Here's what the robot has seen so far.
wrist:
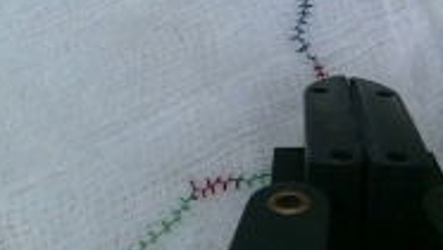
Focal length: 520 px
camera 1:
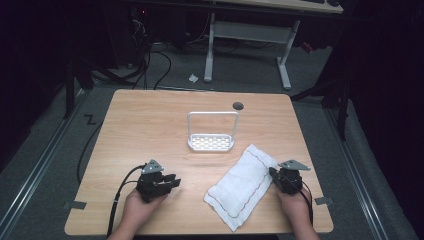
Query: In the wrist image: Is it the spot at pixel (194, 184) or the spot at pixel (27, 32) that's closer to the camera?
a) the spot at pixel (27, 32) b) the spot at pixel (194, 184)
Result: b) the spot at pixel (194, 184)
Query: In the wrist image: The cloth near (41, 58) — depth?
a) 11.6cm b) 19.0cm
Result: a) 11.6cm
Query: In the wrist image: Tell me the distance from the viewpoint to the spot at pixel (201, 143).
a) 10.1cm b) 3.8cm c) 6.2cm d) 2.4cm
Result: a) 10.1cm
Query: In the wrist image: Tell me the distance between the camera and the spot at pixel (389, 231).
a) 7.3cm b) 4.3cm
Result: a) 7.3cm
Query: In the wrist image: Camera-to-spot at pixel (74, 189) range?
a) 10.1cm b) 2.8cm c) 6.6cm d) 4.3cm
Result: a) 10.1cm
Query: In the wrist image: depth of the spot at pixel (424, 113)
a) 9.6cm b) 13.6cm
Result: a) 9.6cm
